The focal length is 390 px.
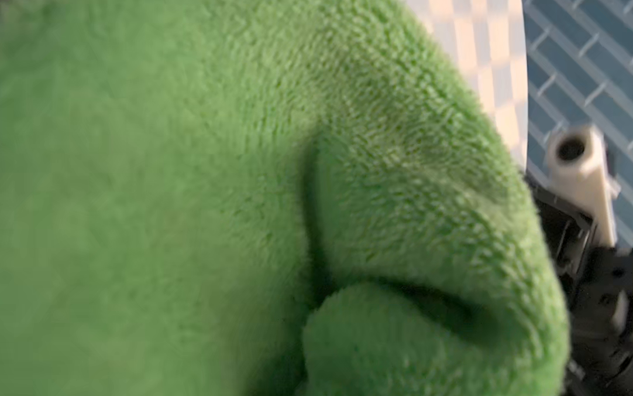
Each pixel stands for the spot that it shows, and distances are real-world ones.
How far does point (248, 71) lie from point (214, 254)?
0.094 ft

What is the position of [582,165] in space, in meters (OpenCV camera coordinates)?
(0.172, -0.019, 0.230)

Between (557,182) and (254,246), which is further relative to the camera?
(557,182)

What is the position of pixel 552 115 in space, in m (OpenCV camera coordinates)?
(0.411, -0.133, 0.620)

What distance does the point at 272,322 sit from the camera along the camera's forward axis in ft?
0.250

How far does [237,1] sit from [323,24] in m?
0.014

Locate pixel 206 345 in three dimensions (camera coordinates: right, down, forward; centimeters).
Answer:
(-1.7, 2.3, 7.0)

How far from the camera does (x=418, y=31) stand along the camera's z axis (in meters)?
0.066

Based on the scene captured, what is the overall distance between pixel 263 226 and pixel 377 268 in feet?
0.070

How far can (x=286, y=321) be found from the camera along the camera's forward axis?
0.077 metres

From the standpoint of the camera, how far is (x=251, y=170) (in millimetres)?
69

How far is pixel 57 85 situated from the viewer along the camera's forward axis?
56 millimetres

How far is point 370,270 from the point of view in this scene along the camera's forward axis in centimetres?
7.2

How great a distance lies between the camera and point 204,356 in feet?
0.231

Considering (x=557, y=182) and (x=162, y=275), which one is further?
(x=557, y=182)

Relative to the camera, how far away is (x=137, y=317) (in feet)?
0.211

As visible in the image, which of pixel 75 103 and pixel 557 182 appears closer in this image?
pixel 75 103

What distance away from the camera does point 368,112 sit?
0.223 feet
